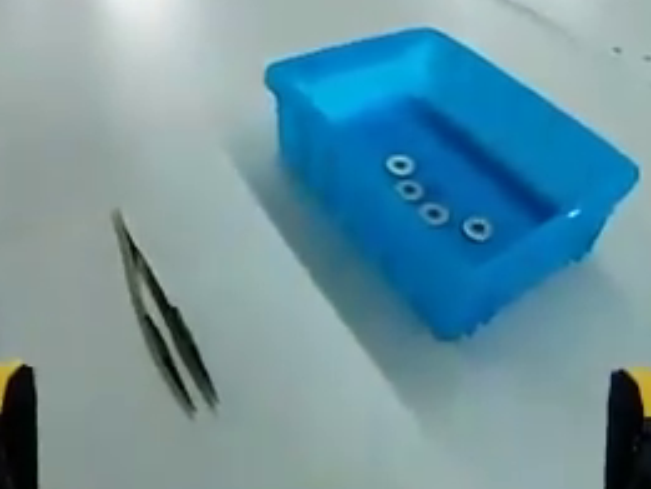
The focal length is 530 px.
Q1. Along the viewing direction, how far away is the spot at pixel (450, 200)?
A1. 278 millimetres

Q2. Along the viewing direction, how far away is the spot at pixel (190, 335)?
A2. 221 millimetres

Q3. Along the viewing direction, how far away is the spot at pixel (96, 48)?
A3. 387 millimetres

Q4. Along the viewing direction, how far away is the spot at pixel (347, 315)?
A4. 231 millimetres

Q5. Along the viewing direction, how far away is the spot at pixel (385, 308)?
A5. 234 millimetres

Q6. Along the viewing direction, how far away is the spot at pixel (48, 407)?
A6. 191 millimetres

